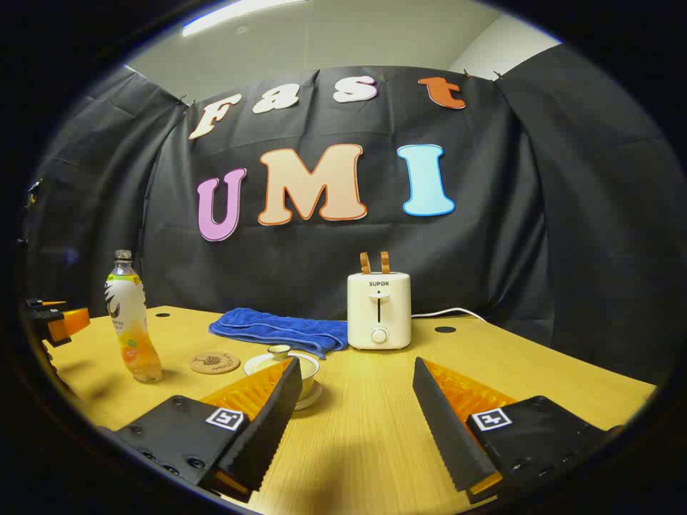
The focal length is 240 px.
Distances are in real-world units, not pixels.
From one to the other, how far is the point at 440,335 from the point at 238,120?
4.324ft

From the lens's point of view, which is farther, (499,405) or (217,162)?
(217,162)

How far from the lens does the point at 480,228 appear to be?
66.9 cm

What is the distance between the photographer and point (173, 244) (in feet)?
2.818

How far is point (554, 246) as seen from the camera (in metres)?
0.546

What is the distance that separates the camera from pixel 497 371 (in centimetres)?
26.7

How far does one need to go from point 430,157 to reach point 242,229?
782mm

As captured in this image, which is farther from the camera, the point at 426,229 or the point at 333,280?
the point at 333,280

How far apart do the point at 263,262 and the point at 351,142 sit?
0.615m

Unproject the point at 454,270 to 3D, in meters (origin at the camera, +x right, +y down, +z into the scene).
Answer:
(0.362, 0.049, 0.694)

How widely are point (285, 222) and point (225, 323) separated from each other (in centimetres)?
44.0

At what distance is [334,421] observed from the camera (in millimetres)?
199

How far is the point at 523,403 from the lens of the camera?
0.056 metres

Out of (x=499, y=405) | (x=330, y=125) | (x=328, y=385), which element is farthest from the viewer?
(x=330, y=125)

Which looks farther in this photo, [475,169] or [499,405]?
[475,169]

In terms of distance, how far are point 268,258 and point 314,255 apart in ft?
0.579

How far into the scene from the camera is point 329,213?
79.1 centimetres

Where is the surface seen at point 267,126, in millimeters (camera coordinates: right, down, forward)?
(-350, -662, 835)

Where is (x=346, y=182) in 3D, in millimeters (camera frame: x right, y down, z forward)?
(6, -305, 783)

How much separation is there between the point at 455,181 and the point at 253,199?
759mm

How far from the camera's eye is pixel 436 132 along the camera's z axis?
744 mm

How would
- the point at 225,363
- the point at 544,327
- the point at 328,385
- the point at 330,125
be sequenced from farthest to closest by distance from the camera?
the point at 330,125
the point at 544,327
the point at 225,363
the point at 328,385

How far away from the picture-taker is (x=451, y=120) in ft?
2.407
